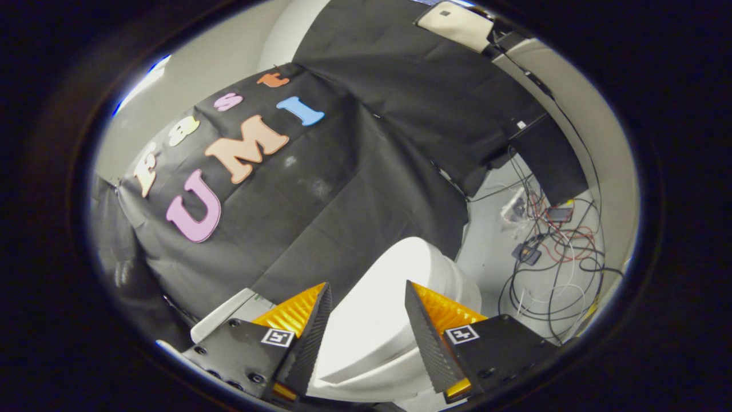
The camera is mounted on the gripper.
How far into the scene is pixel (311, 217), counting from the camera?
30.8 in
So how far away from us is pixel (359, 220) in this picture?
33.6 in
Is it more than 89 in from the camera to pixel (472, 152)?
no
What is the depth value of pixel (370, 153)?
37.6 in
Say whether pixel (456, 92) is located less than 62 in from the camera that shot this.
yes
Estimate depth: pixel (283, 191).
29.9 in
